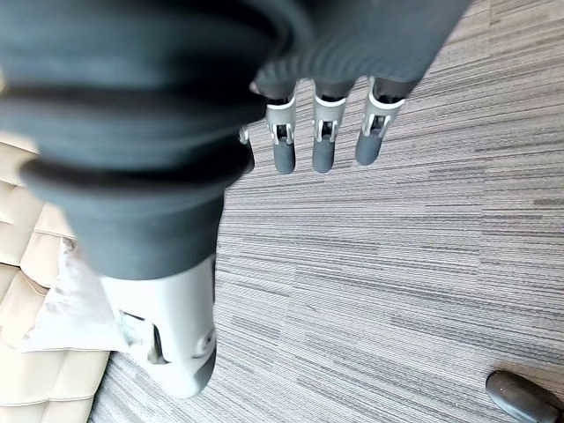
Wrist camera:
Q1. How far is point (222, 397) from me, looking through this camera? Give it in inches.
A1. 32.4 inches

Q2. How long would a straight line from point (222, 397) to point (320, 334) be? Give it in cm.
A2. 37.1 centimetres

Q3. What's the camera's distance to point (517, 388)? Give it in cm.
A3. 47.5 centimetres

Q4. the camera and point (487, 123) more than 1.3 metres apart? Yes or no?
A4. no

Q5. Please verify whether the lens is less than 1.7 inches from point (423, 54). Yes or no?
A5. no

